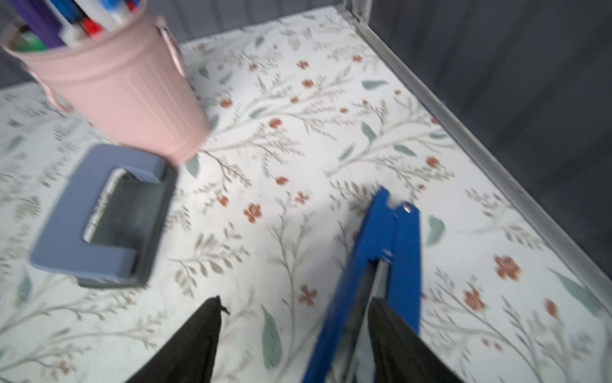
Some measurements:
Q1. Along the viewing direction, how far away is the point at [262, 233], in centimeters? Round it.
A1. Roughly 18 cm from the viewpoint.

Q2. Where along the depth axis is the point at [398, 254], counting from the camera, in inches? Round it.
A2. 6 in, roughly.

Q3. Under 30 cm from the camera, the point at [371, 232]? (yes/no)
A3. Yes.

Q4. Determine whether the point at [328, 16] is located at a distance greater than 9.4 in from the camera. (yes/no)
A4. Yes.

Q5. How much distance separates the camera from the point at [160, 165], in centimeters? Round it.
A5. The depth is 20 cm.

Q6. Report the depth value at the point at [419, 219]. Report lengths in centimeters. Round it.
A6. Looks like 15 cm.

